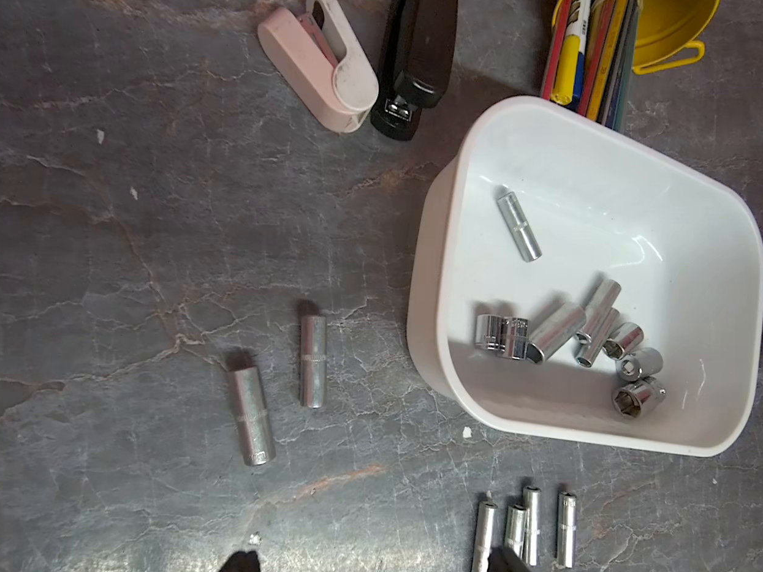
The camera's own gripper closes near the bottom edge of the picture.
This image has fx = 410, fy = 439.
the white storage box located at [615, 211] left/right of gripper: Right
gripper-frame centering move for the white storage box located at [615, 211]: Right by 17.6 centimeters, up by 2.9 centimeters
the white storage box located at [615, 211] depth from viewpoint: 29.6 centimeters
